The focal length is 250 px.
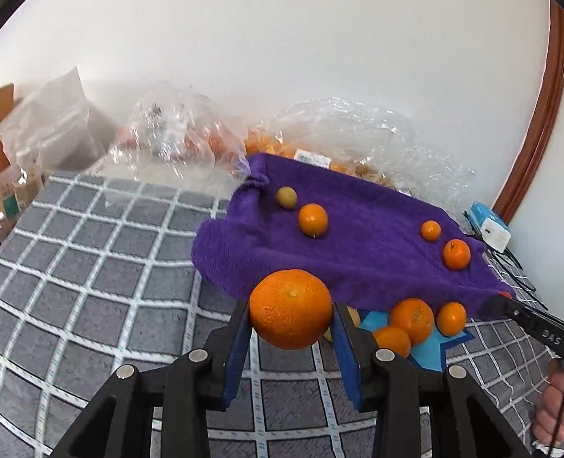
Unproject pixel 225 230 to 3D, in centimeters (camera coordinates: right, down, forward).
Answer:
(-3.6, 0.1, 15.6)

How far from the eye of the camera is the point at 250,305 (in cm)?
11.0

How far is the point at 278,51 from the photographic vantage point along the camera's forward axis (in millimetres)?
377

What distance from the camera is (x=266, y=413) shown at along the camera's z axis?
4.32 inches

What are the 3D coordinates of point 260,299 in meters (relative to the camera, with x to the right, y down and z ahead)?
(-0.010, 0.031, 0.107)

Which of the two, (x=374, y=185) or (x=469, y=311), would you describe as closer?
(x=469, y=311)

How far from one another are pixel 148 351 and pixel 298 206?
0.743ft

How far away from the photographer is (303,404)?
0.12 metres

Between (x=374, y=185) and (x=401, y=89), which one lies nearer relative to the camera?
(x=374, y=185)

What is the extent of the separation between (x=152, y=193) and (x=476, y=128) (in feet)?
2.26

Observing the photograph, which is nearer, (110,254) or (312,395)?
(312,395)

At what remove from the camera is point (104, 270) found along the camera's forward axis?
15.3cm

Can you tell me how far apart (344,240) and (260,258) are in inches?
5.39

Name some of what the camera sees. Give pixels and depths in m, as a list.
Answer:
- checked cloth (92,288): 0.137 m
- firm orange (291,308): 0.102 m

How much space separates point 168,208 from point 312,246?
147 millimetres

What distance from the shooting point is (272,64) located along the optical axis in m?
0.39

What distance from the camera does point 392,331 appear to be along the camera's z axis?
0.15m

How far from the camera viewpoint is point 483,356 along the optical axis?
171 millimetres
